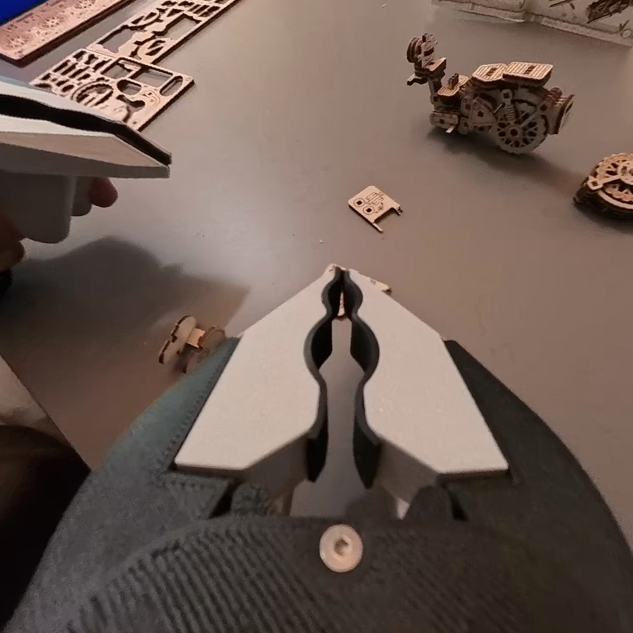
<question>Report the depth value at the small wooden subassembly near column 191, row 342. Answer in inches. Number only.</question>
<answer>7.7</answer>
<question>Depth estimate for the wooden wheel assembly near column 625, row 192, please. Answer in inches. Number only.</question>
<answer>7.1</answer>
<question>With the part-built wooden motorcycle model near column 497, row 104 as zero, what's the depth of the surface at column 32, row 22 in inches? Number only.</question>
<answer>7.9</answer>
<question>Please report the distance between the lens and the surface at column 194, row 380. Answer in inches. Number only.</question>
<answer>3.3</answer>
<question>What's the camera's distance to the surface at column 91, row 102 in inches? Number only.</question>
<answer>12.7</answer>
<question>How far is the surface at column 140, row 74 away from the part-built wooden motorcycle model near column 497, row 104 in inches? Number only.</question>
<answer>12.6</answer>
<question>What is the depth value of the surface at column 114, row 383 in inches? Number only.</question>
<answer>7.7</answer>
